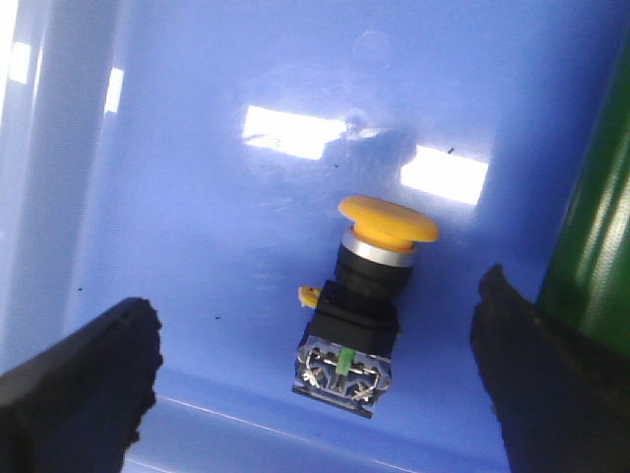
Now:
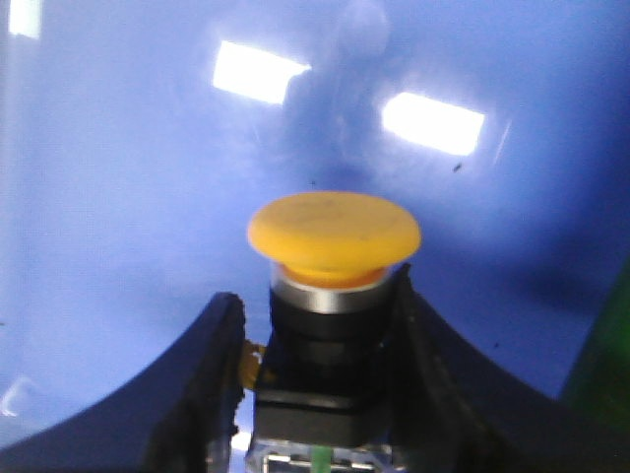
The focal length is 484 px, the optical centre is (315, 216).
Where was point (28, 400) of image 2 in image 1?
hidden
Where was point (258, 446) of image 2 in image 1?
on the gripper
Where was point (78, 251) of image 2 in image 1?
[145, 227]
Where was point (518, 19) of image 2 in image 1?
[479, 33]
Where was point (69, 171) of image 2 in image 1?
[142, 162]
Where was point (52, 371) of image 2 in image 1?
hidden
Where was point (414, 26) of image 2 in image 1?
[403, 41]
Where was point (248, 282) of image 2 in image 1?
[279, 248]
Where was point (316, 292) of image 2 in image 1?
moved
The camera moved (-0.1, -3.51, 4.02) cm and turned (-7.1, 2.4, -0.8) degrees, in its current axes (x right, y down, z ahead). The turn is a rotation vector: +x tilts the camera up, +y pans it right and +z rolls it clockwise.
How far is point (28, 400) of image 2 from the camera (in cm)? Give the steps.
Same point in image 1: hidden, so can't triangulate
Estimated depth ≈ 19.0 cm
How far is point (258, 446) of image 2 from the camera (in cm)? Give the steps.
Same point in image 1: it moves with the camera, so can't triangulate
Estimated depth ≈ 5.6 cm
